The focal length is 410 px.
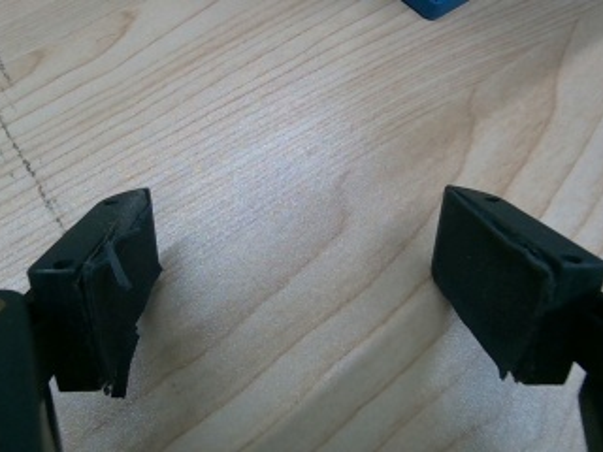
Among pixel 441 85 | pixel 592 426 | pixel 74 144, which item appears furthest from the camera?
pixel 441 85

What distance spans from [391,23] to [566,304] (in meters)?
0.121

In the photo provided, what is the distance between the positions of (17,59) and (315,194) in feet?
0.370

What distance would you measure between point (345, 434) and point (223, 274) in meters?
0.047

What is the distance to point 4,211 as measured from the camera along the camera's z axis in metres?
0.108

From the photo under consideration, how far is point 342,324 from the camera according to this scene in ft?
0.335

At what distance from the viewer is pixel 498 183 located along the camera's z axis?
124mm

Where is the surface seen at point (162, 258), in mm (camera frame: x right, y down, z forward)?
(-37, 9, 106)

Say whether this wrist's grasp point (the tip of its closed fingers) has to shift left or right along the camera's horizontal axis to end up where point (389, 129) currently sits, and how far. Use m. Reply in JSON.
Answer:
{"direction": "right", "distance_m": 0.031}

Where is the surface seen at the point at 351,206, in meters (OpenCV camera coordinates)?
(0.014, -0.006, 0.117)

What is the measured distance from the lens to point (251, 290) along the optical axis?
0.104 m

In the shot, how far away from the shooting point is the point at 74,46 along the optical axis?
0.136 m

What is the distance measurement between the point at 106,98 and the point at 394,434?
0.413 feet

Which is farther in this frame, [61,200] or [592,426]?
[61,200]

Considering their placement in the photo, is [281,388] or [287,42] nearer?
[281,388]

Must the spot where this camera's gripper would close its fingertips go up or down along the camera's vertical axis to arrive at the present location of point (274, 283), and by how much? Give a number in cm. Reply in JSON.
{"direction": "down", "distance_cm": 1.9}

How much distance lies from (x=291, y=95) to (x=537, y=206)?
0.081 meters

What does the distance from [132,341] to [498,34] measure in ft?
0.515

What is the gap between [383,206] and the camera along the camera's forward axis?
0.386ft

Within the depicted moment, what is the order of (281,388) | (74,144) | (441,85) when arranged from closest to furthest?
(281,388), (74,144), (441,85)

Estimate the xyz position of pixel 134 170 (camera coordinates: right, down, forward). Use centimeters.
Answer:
(-4.9, -1.6, 11.7)

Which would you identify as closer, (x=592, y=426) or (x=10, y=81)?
(x=592, y=426)

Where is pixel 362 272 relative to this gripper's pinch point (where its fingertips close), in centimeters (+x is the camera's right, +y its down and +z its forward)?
(2.0, 1.7, 0.1)

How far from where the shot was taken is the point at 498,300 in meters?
0.075

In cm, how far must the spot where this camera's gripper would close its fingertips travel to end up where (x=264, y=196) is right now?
1.1

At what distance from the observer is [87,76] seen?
0.429 ft

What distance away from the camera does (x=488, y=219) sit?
0.077 meters
